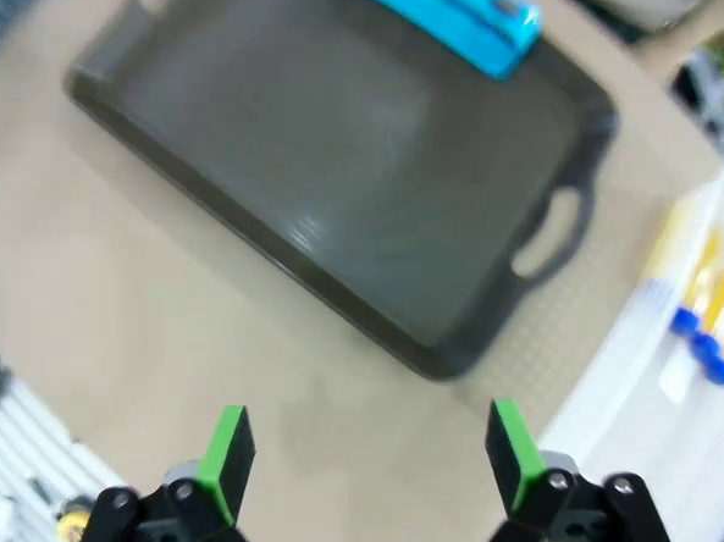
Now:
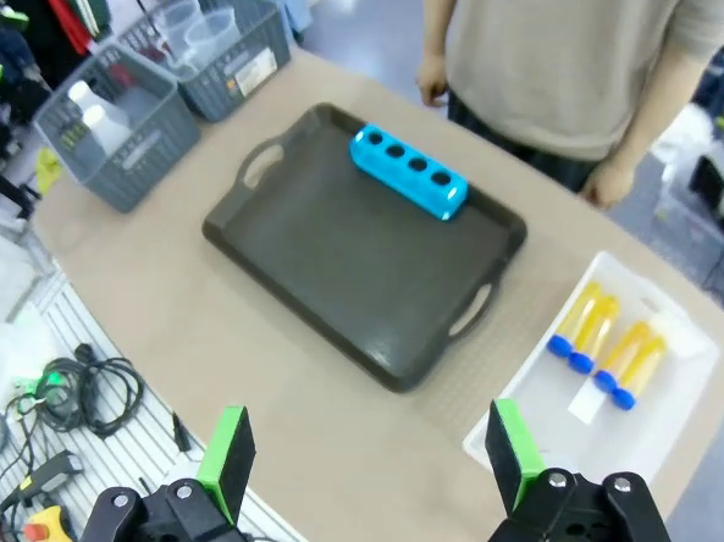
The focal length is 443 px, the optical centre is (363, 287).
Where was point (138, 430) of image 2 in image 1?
[18, 411]
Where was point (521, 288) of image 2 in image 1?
[607, 200]
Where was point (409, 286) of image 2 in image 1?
[442, 183]
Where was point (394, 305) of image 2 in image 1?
[418, 217]
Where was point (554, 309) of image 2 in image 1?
[647, 236]
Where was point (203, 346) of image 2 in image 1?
[77, 298]
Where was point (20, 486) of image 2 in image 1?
out of view
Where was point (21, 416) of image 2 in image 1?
out of view
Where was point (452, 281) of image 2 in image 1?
[511, 179]
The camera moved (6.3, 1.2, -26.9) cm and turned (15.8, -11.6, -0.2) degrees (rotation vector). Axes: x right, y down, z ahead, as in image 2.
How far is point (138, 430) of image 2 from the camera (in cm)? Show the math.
Same point in image 1: (18, 411)
Lens distortion: too large to triangulate
Depth ≈ 70.6 cm
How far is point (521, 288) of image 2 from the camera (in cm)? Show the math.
Same point in image 1: (607, 200)
Lens distortion: too large to triangulate
Depth ≈ 56.3 cm
